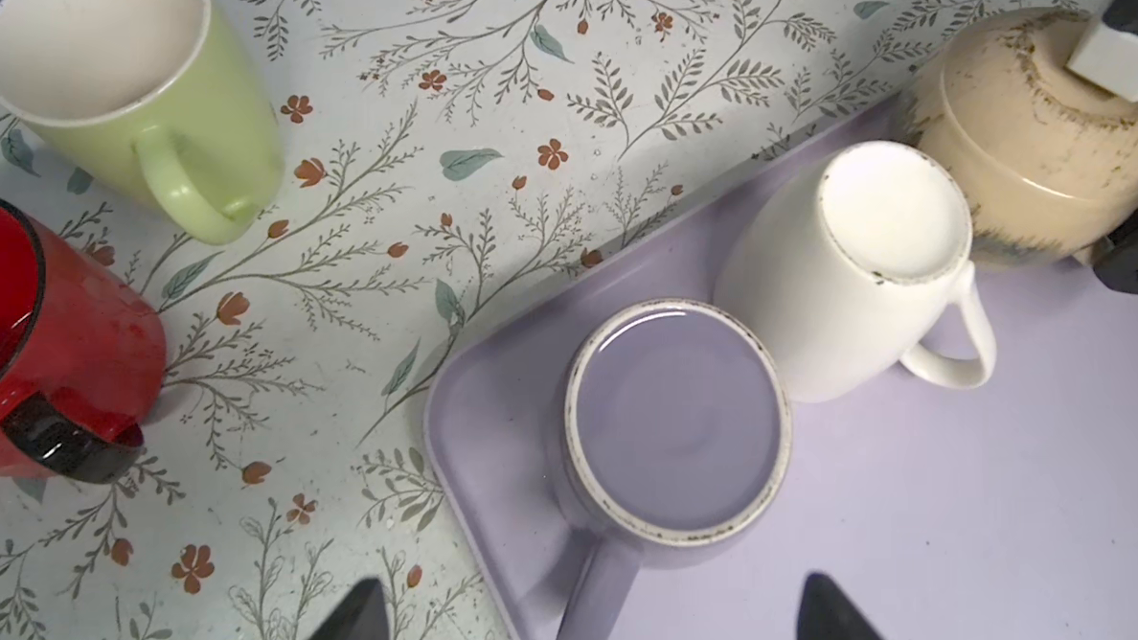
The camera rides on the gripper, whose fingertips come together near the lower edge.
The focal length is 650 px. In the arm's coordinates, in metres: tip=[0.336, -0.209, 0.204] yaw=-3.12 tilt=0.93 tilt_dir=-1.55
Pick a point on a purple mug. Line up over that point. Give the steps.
Purple mug: at (670, 453)
Where the gripper would land: (584, 604)
Error right in the picture ≈ 0.027 m
Error up in the picture ≈ 0.039 m
Picture right, in the arm's axes = (cos(yaw), sin(yaw)) = (cos(-3.12), sin(-3.12)) = (-1.000, -0.022)
Picture up, in the arm's axes = (-sin(yaw), cos(yaw)) = (0.022, -1.000)
Move = error right * picture right + error up * picture up = 0.027 * (-1.000, -0.022) + 0.039 * (0.022, -1.000) = (-0.026, -0.040) m
New position = tip + move = (0.336, -0.209) + (-0.026, -0.040) = (0.310, -0.249) m
Length of the move = sqrt((-0.026)^2 + (-0.040)^2) = 0.048 m
Lined up to begin with (within 0.02 m)? 0.048 >= 0.02, so no
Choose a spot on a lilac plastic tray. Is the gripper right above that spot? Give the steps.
Lilac plastic tray: at (1091, 529)
Where the gripper would land: (584, 604)
Error right in the picture ≈ 0.219 m
Error up in the picture ≈ 0.024 m
Picture right, in the arm's axes = (cos(yaw), sin(yaw)) = (cos(-3.12), sin(-3.12)) = (-1.000, -0.022)
Picture up, in the arm's axes = (-sin(yaw), cos(yaw)) = (0.022, -1.000)
Move = error right * picture right + error up * picture up = 0.219 * (-1.000, -0.022) + 0.024 * (0.022, -1.000) = (-0.218, -0.029) m
New position = tip + move = (0.336, -0.209) + (-0.218, -0.029) = (0.118, -0.238) m
Length of the move = sqrt((-0.218)^2 + (-0.029)^2) = 0.220 m
Lined up (within 0.02 m)? 0.220 >= 0.02, so no
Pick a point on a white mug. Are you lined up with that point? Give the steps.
White mug: at (849, 265)
Where the gripper would land: (584, 604)
Error right in the picture ≈ 0.087 m
Error up in the picture ≈ 0.092 m
Picture right, in the arm's axes = (cos(yaw), sin(yaw)) = (cos(-3.12), sin(-3.12)) = (-1.000, -0.022)
Picture up, in the arm's axes = (-sin(yaw), cos(yaw)) = (0.022, -1.000)
Move = error right * picture right + error up * picture up = 0.087 * (-1.000, -0.022) + 0.092 * (0.022, -1.000) = (-0.085, -0.094) m
New position = tip + move = (0.336, -0.209) + (-0.085, -0.094) = (0.251, -0.303) m
Length of the move = sqrt((-0.085)^2 + (-0.094)^2) = 0.127 m
Lined up (within 0.02 m)? 0.127 >= 0.02, so no
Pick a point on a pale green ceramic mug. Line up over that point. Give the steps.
Pale green ceramic mug: at (114, 58)
Where the gripper would land: (584, 604)
Error right in the picture ≈ -0.210 m
Error up in the picture ≈ 0.203 m
Picture right, in the arm's axes = (cos(yaw), sin(yaw)) = (cos(-3.12), sin(-3.12)) = (-1.000, -0.022)
Picture up, in the arm's axes = (-sin(yaw), cos(yaw)) = (0.022, -1.000)
Move = error right * picture right + error up * picture up = -0.210 * (-1.000, -0.022) + 0.203 * (0.022, -1.000) = (0.214, -0.198) m
New position = tip + move = (0.336, -0.209) + (0.214, -0.198) = (0.550, -0.407) m
Length of the move = sqrt(0.214^2 + (-0.198)^2) = 0.292 m
Lined up to begin with (within 0.02 m)? 0.292 >= 0.02, so no
